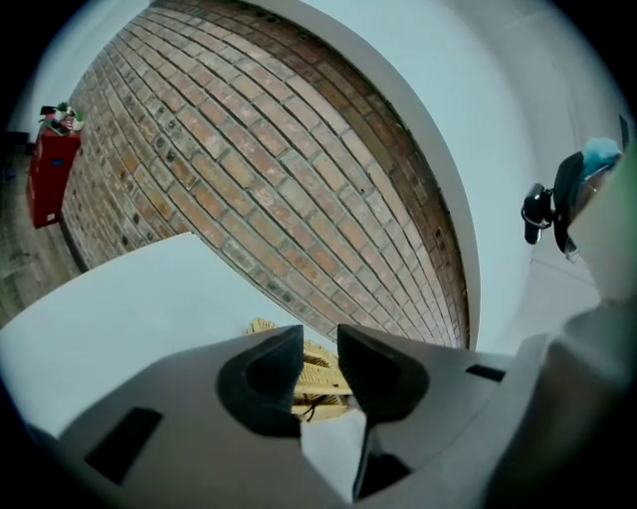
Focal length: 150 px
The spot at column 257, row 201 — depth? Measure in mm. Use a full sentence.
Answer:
The estimated depth of the spot at column 257, row 201 from the camera is 371 millimetres.
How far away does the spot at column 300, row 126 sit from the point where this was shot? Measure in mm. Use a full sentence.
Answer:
The camera sees the spot at column 300, row 126 at a depth of 335 millimetres.
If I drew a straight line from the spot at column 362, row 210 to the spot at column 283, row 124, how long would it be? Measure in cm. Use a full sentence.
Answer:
Measured in 3D, the distance from the spot at column 362, row 210 to the spot at column 283, row 124 is 33.1 centimetres.
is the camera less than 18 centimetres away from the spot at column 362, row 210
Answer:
no
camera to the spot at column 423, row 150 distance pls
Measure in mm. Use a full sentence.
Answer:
Relative to the camera, the spot at column 423, row 150 sits at a depth of 359 millimetres.
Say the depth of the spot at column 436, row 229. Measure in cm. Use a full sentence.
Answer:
From the lens, the spot at column 436, row 229 is about 51.0 centimetres away.
